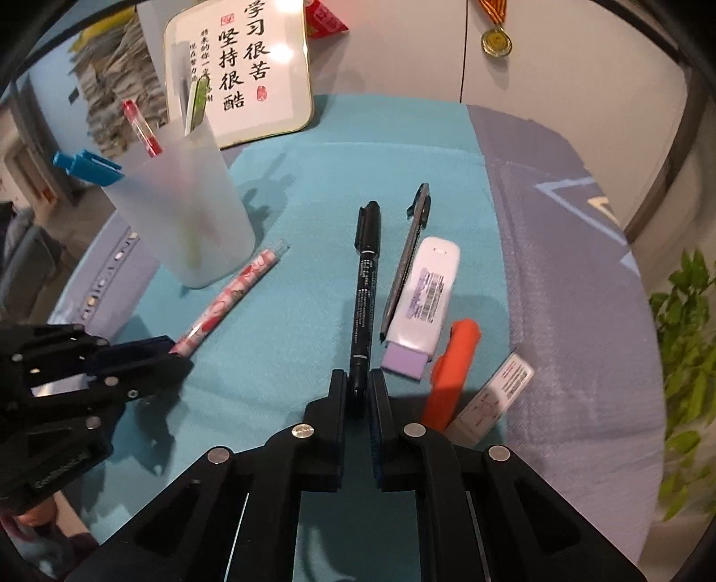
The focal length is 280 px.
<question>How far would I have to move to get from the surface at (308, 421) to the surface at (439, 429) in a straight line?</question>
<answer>57 mm</answer>
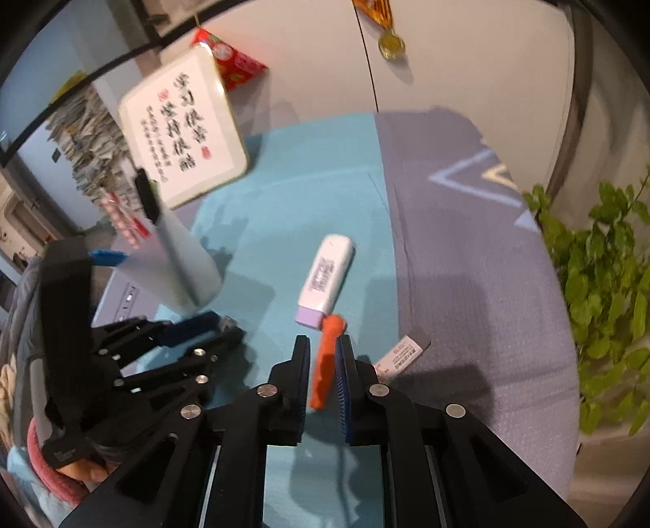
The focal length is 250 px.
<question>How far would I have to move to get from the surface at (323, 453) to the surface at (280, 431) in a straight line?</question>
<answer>94 mm</answer>
